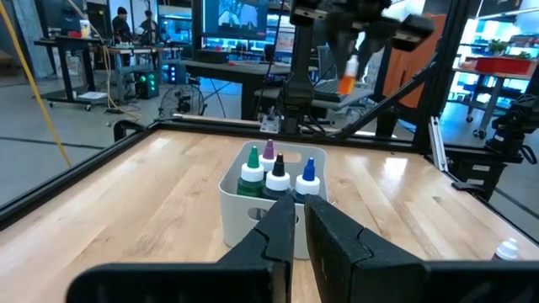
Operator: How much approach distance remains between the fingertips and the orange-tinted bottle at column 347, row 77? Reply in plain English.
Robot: 26.1 cm or so.
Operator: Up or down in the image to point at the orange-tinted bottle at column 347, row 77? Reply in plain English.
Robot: I'd say up.
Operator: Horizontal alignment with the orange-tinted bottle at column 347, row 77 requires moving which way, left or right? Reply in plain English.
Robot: The orange-tinted bottle at column 347, row 77? right.
